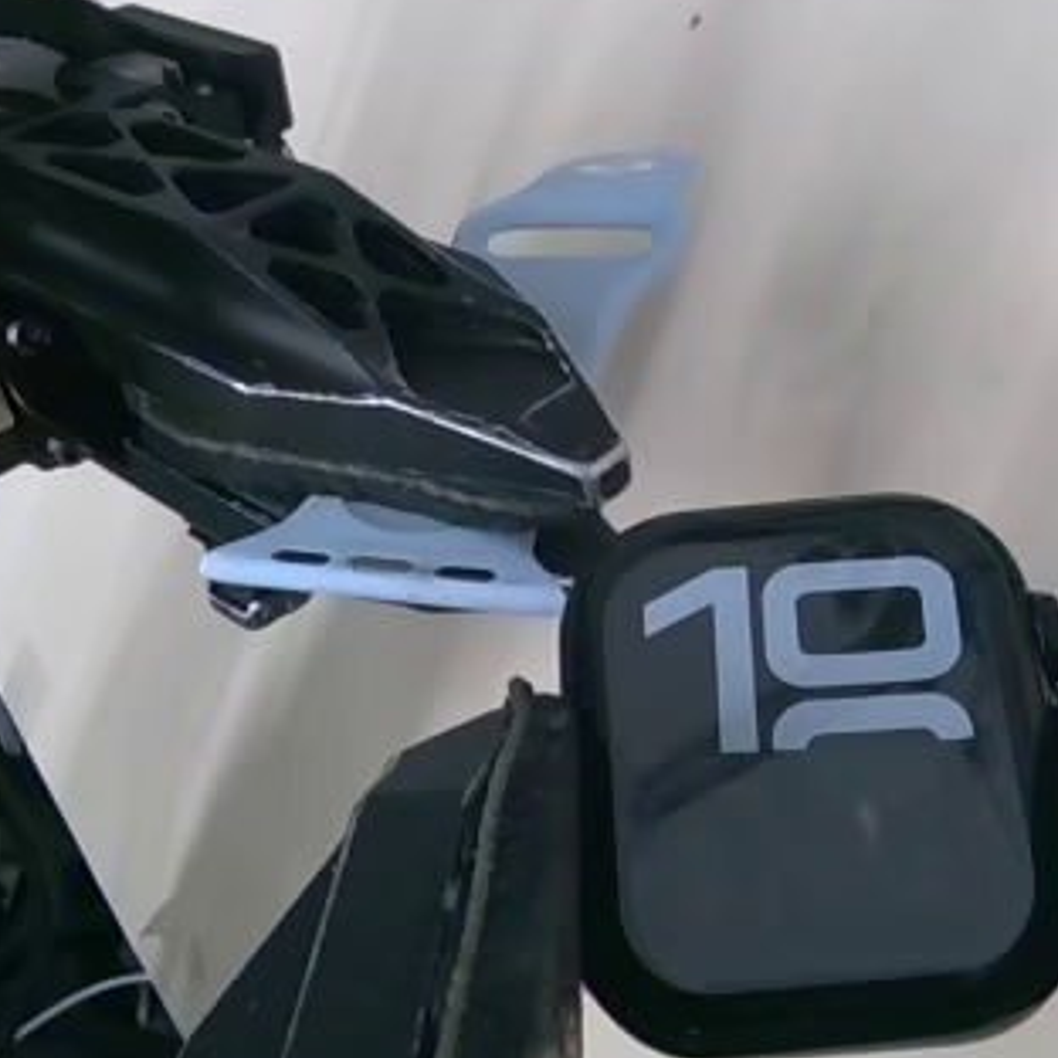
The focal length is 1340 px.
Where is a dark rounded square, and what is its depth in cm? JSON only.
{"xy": [805, 683], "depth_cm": 9.6}
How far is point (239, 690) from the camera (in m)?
0.337
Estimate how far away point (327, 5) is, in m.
0.386
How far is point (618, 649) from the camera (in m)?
0.098
